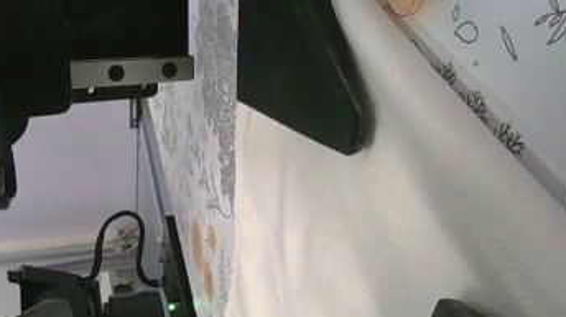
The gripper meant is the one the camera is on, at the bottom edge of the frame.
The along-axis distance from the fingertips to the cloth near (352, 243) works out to 4.7 cm.
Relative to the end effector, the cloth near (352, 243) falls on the right.
